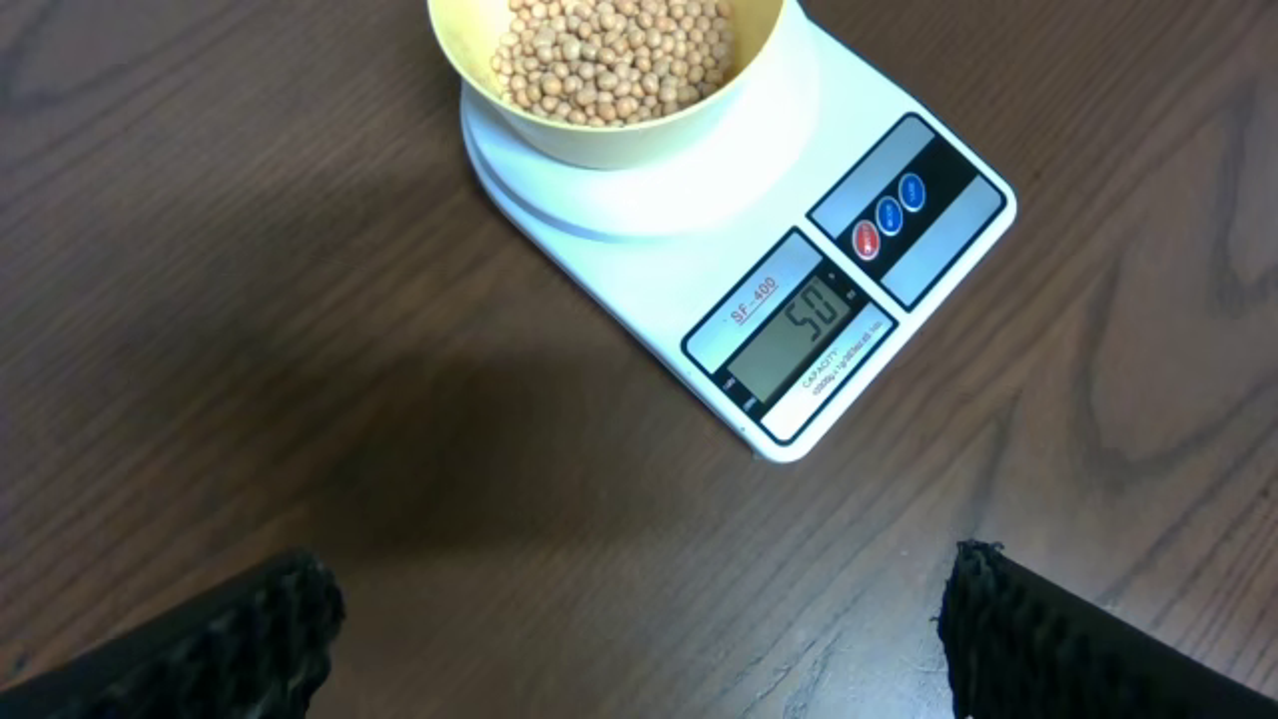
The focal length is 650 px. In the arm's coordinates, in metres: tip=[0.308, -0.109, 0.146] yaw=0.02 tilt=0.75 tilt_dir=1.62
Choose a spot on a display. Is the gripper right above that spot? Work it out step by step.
Display: pixel (805, 322)
Going straight down, the gripper lands at: (653, 571)
Error right in the image: about 0.058 m
Error up in the image: about 0.091 m
Image right, in the arm's axes = (cos(yaw), sin(yaw)) = (cos(0.02), sin(0.02)) = (1.000, 0.020)
Image up, in the arm's axes = (-sin(yaw), cos(yaw)) = (-0.020, 1.000)
Move = error right * image right + error up * image up = 0.058 * (1.000, 0.020) + 0.091 * (-0.020, 1.000) = (0.056, 0.092) m
New position = tip + move = (0.308, -0.109) + (0.056, 0.092) = (0.364, -0.017) m
Length of the move = sqrt(0.056^2 + 0.092^2) = 0.108 m
Lined up (within 0.02 m)? 0.108 >= 0.02, so no
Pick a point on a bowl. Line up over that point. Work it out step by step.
Bowl: pixel (645, 138)
Going straight down, the gripper lands at: (653, 571)
Error right in the image: about -0.001 m
Error up in the image: about 0.132 m
Image right, in the arm's axes = (cos(yaw), sin(yaw)) = (cos(0.02), sin(0.02)) = (1.000, 0.020)
Image up, in the arm's axes = (-sin(yaw), cos(yaw)) = (-0.020, 1.000)
Move = error right * image right + error up * image up = -0.001 * (1.000, 0.020) + 0.132 * (-0.020, 1.000) = (-0.004, 0.132) m
New position = tip + move = (0.308, -0.109) + (-0.004, 0.132) = (0.304, 0.023) m
Length of the move = sqrt((-0.004)^2 + 0.132^2) = 0.132 m
Lined up already (within 0.02 m)? 0.132 >= 0.02, so no
